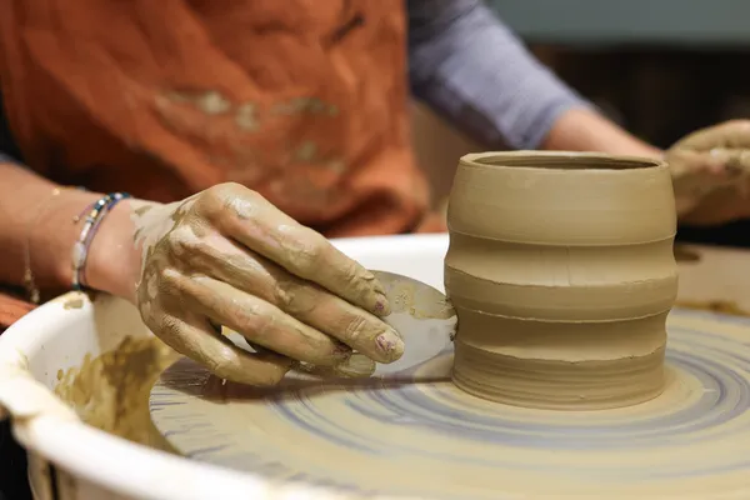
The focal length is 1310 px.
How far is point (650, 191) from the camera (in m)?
0.626
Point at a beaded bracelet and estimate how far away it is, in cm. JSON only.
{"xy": [90, 234], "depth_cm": 73.4}
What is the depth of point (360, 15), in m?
0.958
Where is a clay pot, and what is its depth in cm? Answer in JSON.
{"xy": [560, 276], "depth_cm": 61.6}
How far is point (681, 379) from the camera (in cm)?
66.9
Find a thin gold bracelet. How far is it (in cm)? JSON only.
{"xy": [28, 250], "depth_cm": 77.0}
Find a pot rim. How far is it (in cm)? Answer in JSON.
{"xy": [563, 163], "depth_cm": 70.2}
